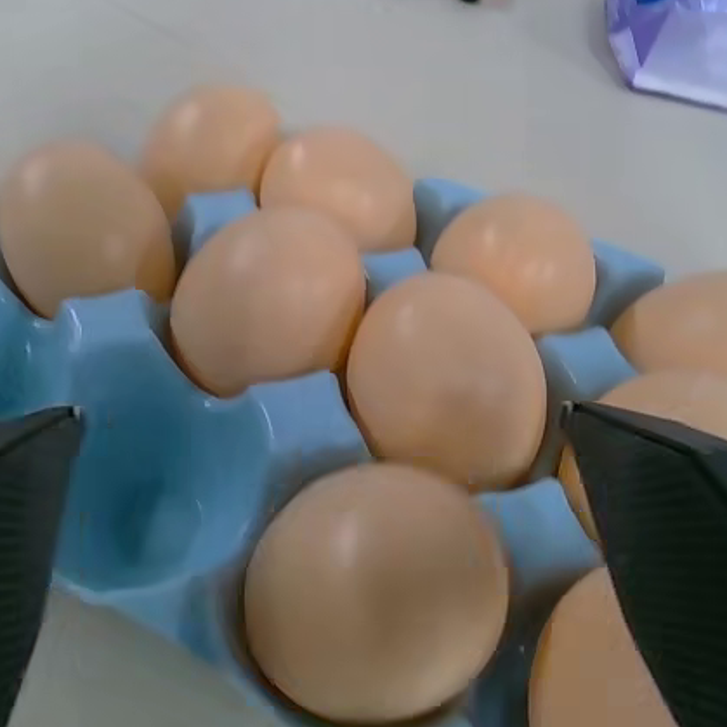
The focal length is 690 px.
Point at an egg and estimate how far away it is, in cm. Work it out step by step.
Pixel: (377, 573)
Edges: (243, 594), (507, 594)
Span in pixels = 507 − 243 = 264 px
Actual span ≈ 4.4 cm
Depth = focal length × actual span ÷ span in pixels = 690 × 4.4 ÷ 264 = 11.5 cm
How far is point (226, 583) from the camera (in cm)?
11.7
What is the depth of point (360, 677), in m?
0.104
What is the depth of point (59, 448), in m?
0.093
